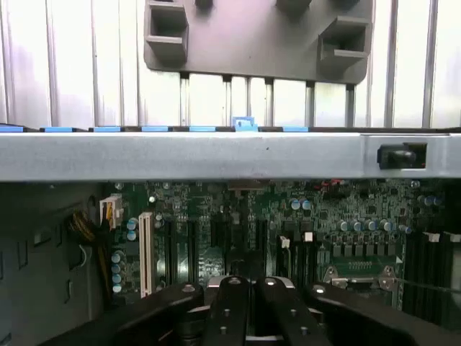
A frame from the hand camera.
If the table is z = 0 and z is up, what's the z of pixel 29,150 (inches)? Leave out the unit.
6.6
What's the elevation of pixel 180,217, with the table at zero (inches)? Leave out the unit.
0.7
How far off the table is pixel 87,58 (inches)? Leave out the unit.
0.0
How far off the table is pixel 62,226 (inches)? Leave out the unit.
3.2
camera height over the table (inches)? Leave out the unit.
10.7
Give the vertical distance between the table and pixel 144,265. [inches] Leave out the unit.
1.1
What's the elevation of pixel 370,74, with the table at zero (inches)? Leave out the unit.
0.0
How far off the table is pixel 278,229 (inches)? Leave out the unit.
0.8
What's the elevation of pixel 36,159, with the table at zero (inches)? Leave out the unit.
6.6
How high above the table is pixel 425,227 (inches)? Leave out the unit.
0.8
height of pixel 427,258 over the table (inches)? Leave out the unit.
0.9
